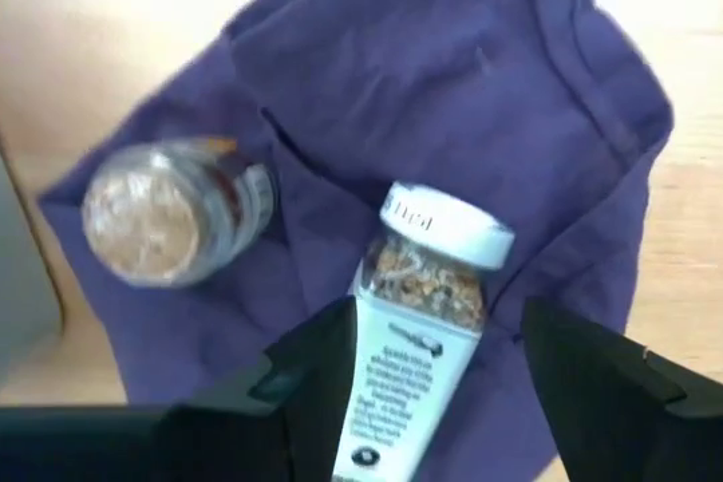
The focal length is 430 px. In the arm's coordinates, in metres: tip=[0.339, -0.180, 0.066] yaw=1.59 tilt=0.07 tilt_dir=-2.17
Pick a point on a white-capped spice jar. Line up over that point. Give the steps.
White-capped spice jar: at (421, 315)
Where the gripper would land: (445, 277)
Error right in the picture: about -0.007 m
Error up in the picture: about -0.011 m
Picture right, in the arm's axes = (cos(yaw), sin(yaw)) = (cos(1.59), sin(1.59)) = (-0.019, 1.000)
Picture up, in the arm's axes = (-sin(yaw), cos(yaw)) = (-1.000, -0.019)
Move = error right * picture right + error up * picture up = -0.007 * (-0.019, 1.000) + (-0.011) * (-1.000, -0.019) = (0.011, -0.007) m
Target = tip + move = (0.339, -0.180) + (0.011, -0.007) = (0.350, -0.187) m
Distance to move = sqrt(0.011^2 + (-0.007)^2) = 0.013 m
Lined up to begin with (within 0.02 m)? 0.013 < 0.02, so yes
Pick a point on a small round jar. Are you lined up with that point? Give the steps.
Small round jar: at (165, 214)
Where the gripper would land: (445, 277)
Error right in the picture: about -0.075 m
Error up in the picture: about 0.023 m
Picture right, in the arm's axes = (cos(yaw), sin(yaw)) = (cos(1.59), sin(1.59)) = (-0.019, 1.000)
Picture up, in the arm's axes = (-sin(yaw), cos(yaw)) = (-1.000, -0.019)
Move = error right * picture right + error up * picture up = -0.075 * (-0.019, 1.000) + 0.023 * (-1.000, -0.019) = (-0.022, -0.075) m
Target = tip + move = (0.339, -0.180) + (-0.022, -0.075) = (0.317, -0.255) m
Distance to move = sqrt((-0.022)^2 + (-0.075)^2) = 0.078 m
Lined up (within 0.02 m)? 0.078 >= 0.02, so no
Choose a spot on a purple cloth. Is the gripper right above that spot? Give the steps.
Purple cloth: at (514, 121)
Where the gripper would land: (445, 277)
Error right in the picture: about 0.024 m
Error up in the picture: about 0.045 m
Picture right, in the arm's axes = (cos(yaw), sin(yaw)) = (cos(1.59), sin(1.59)) = (-0.019, 1.000)
Picture up, in the arm's axes = (-sin(yaw), cos(yaw)) = (-1.000, -0.019)
Move = error right * picture right + error up * picture up = 0.024 * (-0.019, 1.000) + 0.045 * (-1.000, -0.019) = (-0.045, 0.023) m
Target = tip + move = (0.339, -0.180) + (-0.045, 0.023) = (0.294, -0.157) m
Distance to move = sqrt((-0.045)^2 + 0.023^2) = 0.051 m
Lined up (within 0.02 m)? 0.051 >= 0.02, so no
